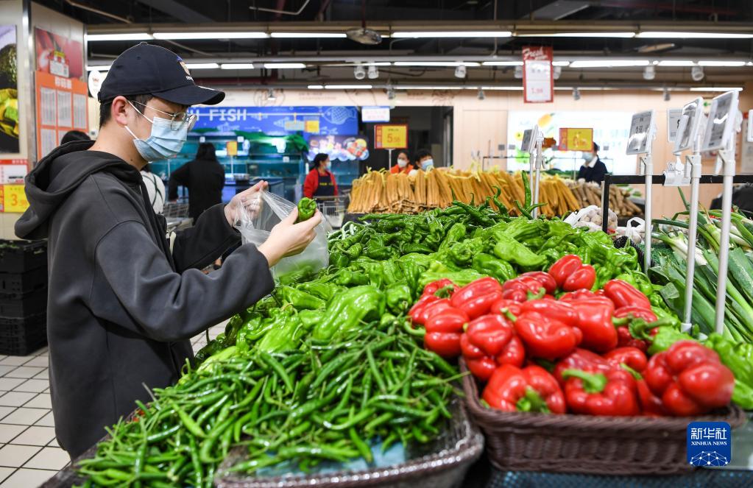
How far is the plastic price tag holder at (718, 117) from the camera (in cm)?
189.0
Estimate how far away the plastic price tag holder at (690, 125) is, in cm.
222.3
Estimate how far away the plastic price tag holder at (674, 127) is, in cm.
287.5
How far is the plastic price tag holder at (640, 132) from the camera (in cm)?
274.8
